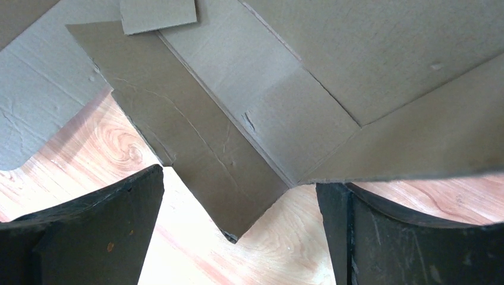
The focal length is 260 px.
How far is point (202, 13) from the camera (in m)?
0.19
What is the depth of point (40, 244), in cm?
6.3
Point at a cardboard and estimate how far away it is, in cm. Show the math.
Pixel: (151, 15)
Edges: (121, 17), (196, 17)
Size in the image = 196 - 121 = 75 px
Real size ≈ 5.6 cm
Distance from the camera = focal length * real size / size in the image = 260 * 5.6 / 75 = 19.4 cm
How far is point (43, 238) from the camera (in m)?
0.06
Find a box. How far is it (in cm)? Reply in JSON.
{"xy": [286, 94], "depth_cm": 17.6}
